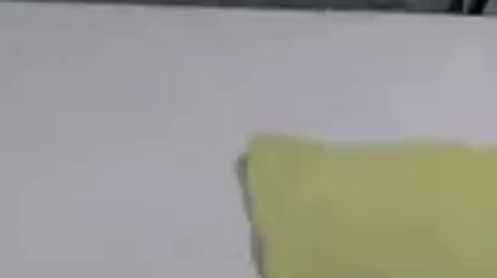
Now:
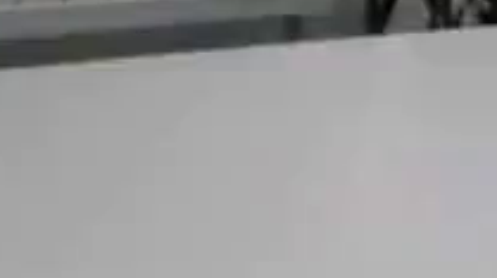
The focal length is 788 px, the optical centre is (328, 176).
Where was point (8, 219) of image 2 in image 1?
[121, 113]
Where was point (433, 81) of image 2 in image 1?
[496, 58]
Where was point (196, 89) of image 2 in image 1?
[286, 39]
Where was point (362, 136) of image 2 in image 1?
[422, 91]
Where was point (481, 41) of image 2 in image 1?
out of view
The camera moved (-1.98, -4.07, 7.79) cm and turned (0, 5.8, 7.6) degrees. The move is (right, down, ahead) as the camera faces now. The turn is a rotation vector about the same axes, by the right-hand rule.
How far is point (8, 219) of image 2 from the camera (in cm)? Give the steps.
In image 1: (121, 113)
Lens distortion: small
Corrected for the turn = (121, 113) rotated by (0, -5.8, -7.6) degrees = (26, 145)
Shift in y = 145 - 219 = -74 px
Pixels from centre = 145 - 176 = -31 px
Depth = (focal length * move down - pixels from centre * move ahead) / shift = (788 * (-4.07) - (-31) * 7.79) / (-74) = (-3207.16 - (-241.49)) / (-74) = -2965.67 / (-74) = 40.1 cm
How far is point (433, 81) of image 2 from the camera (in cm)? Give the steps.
In image 1: (496, 58)
Lens distortion: small
Corrected for the turn = (496, 58) rotated by (0, -5.8, -7.6) degrees = (398, 44)
Shift in y = 44 - 81 = -37 px
Pixels from centre = 44 - 176 = -132 px
Depth = (focal length * move down - pixels from centre * move ahead) / shift = (788 * (-4.07) - (-132) * 7.79) / (-37) = (-3207.16 - (-1028.28)) / (-37) = -2178.88 / (-37) = 58.9 cm
